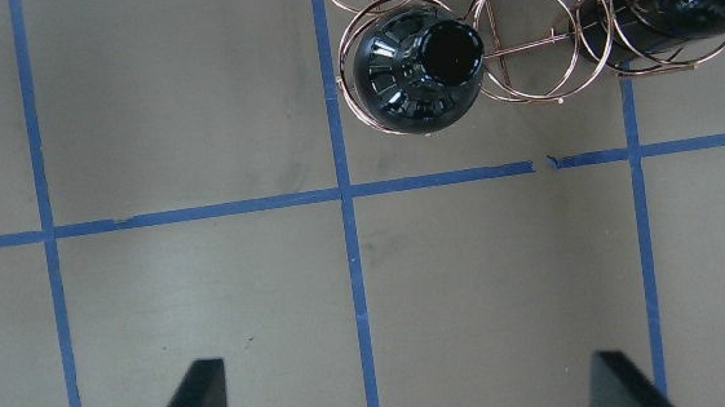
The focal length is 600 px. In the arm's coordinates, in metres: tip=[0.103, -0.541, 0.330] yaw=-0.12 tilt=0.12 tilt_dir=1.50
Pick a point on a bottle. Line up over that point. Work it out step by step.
Bottle: at (418, 61)
Spot straight below the gripper: (379, 229)
Offset right in the picture ≈ 0.013 m
Offset up in the picture ≈ 0.094 m
Picture right, in the arm's axes = (cos(yaw), sin(yaw)) = (cos(-0.12), sin(-0.12)) = (0.993, -0.120)
Picture up, in the arm's axes = (-sin(yaw), cos(yaw)) = (0.120, 0.993)
Move = offset right × picture right + offset up × picture up = 0.013 × (0.993, -0.120) + 0.094 × (0.120, 0.993) = (0.024, 0.092) m
Target = tip + move = (0.103, -0.541) + (0.024, 0.092) = (0.127, -0.449) m
Distance to move = √(0.024² + 0.092²) = 0.095 m
Already lined up (within 0.02 m)? 0.095 ≥ 0.02, so no
